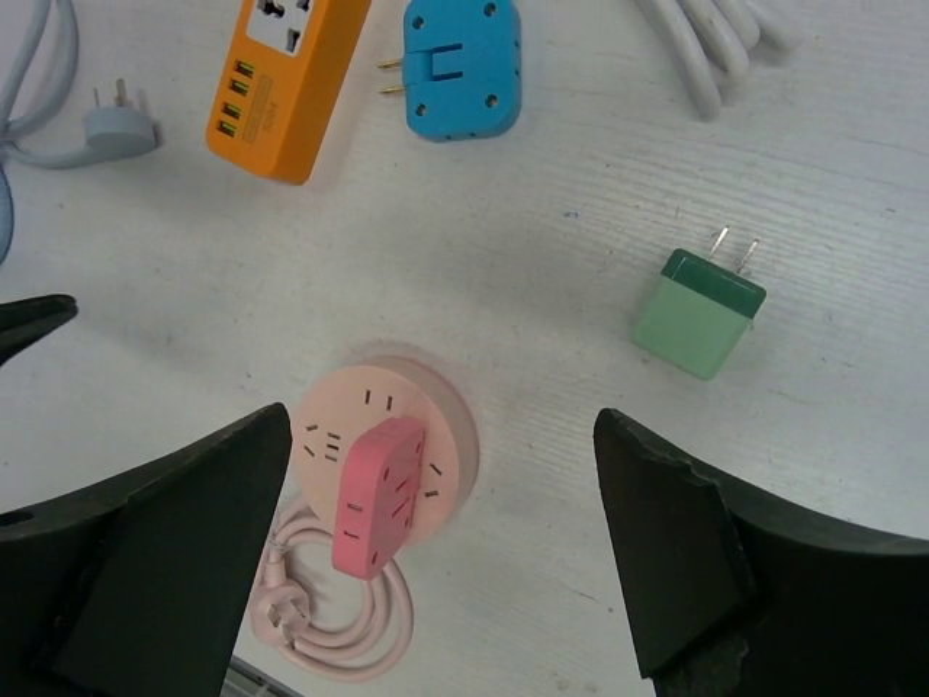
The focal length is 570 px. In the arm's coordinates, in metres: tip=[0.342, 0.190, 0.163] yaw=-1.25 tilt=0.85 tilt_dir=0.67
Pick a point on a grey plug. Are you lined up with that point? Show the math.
Grey plug: pixel (116, 134)
Going straight down, the gripper lands at: (558, 363)
Error right in the image ≈ -0.253 m
Error up in the image ≈ 0.124 m
Image right, in the arm's axes = (cos(yaw), sin(yaw)) = (cos(-1.25), sin(-1.25)) = (0.315, -0.949)
Image up, in the arm's axes = (-sin(yaw), cos(yaw)) = (0.949, 0.315)
Move = error right × image right + error up × image up = -0.253 × (0.315, -0.949) + 0.124 × (0.949, 0.315) = (0.038, 0.279) m
Goal = tip + move = (0.342, 0.190) + (0.038, 0.279) = (0.380, 0.469) m
Length of the move = √(0.038² + 0.279²) = 0.282 m
Lined up (within 0.02 m)? 0.282 ≥ 0.02, so no
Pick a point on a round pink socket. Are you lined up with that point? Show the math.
Round pink socket: pixel (453, 418)
Going straight down, the gripper lands at: (558, 363)
Error right in the image ≈ -0.049 m
Error up in the image ≈ -0.029 m
Image right, in the arm's axes = (cos(yaw), sin(yaw)) = (cos(-1.25), sin(-1.25)) = (0.315, -0.949)
Image up, in the arm's axes = (-sin(yaw), cos(yaw)) = (0.949, 0.315)
Move = error right × image right + error up × image up = -0.049 × (0.315, -0.949) + (-0.029) × (0.949, 0.315) = (-0.043, 0.037) m
Goal = tip + move = (0.342, 0.190) + (-0.043, 0.037) = (0.299, 0.227) m
Length of the move = √((-0.043)² + 0.037²) = 0.057 m
Lined up (within 0.02 m)? 0.057 ≥ 0.02, so no
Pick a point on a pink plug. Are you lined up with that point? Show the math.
Pink plug: pixel (381, 494)
Going straight down, the gripper lands at: (558, 363)
Error right in the image ≈ -0.057 m
Error up in the image ≈ -0.051 m
Image right, in the arm's axes = (cos(yaw), sin(yaw)) = (cos(-1.25), sin(-1.25)) = (0.315, -0.949)
Image up, in the arm's axes = (-sin(yaw), cos(yaw)) = (0.949, 0.315)
Move = error right × image right + error up × image up = -0.057 × (0.315, -0.949) + (-0.051) × (0.949, 0.315) = (-0.066, 0.038) m
Goal = tip + move = (0.342, 0.190) + (-0.066, 0.038) = (0.276, 0.228) m
Length of the move = √((-0.066)² + 0.038²) = 0.076 m
Lined up (within 0.02 m)? 0.076 ≥ 0.02, so no
